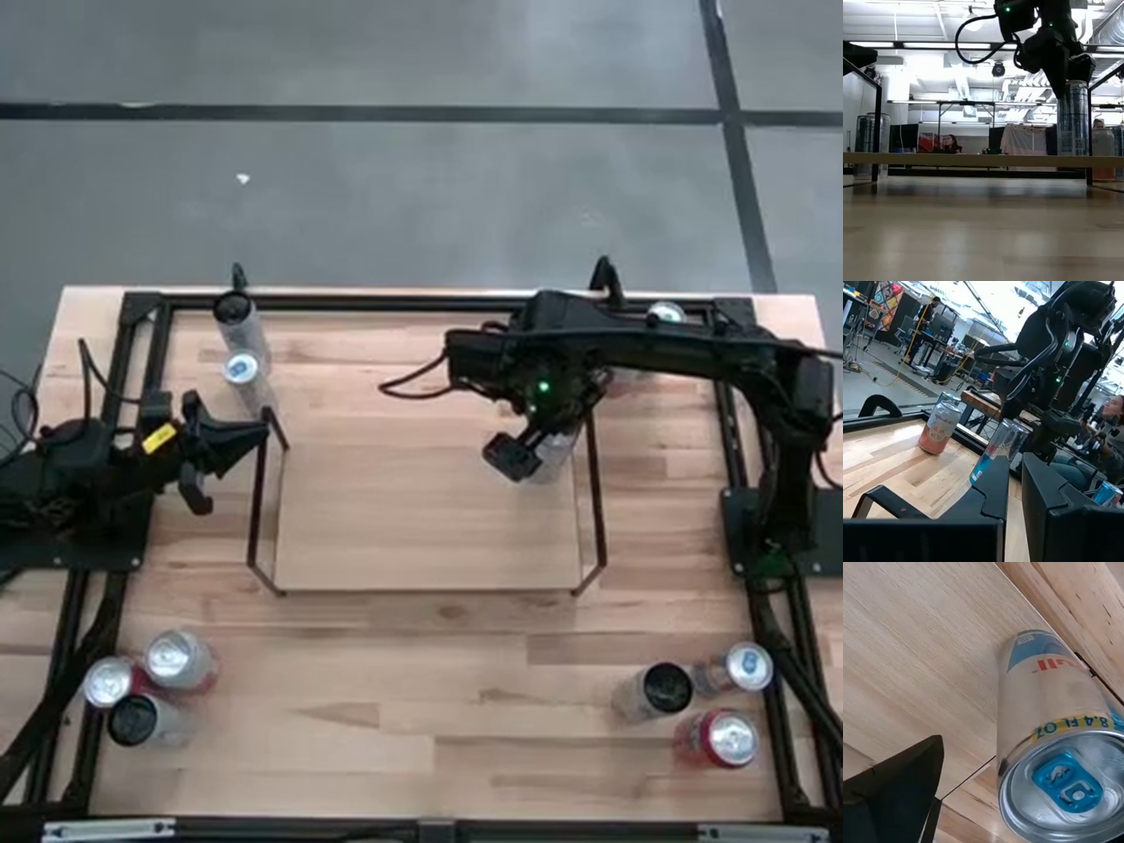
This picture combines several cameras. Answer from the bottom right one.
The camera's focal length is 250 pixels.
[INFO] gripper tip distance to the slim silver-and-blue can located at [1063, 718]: 3 cm
